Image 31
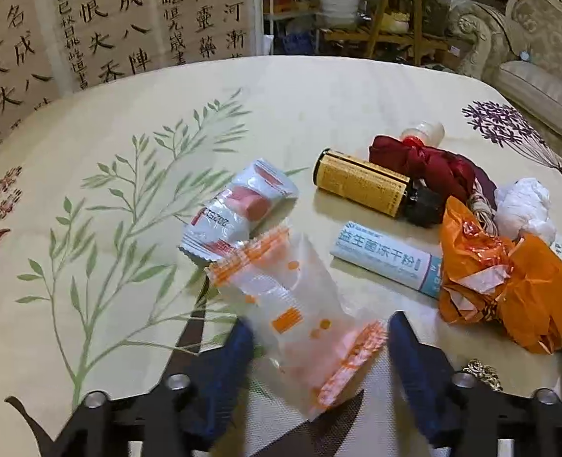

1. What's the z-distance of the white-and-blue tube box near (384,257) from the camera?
13.1 centimetres
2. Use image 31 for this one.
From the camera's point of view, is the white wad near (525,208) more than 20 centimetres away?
No
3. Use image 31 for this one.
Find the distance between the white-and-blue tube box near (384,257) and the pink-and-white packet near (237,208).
7.3 centimetres
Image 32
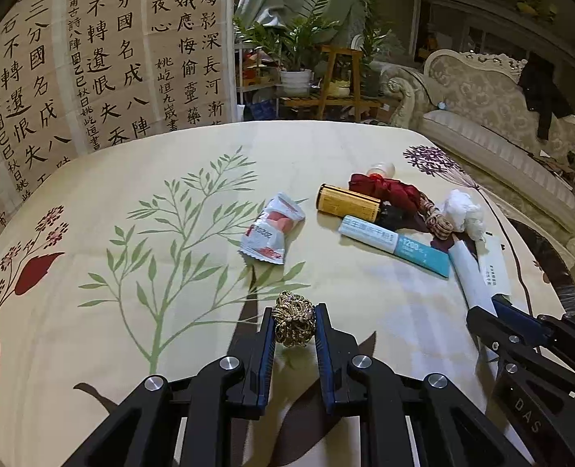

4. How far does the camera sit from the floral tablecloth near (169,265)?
16.9 centimetres
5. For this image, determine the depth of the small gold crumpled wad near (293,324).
10.4 centimetres
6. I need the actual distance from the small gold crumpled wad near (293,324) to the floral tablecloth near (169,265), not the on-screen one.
11.2 centimetres
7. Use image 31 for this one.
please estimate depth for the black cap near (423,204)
14.2 centimetres
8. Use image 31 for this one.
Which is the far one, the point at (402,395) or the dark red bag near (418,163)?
The dark red bag near (418,163)
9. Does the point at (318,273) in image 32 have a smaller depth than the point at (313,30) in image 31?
Yes
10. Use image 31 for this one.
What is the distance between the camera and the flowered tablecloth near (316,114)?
23.7 centimetres
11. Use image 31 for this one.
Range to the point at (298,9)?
104.2 centimetres
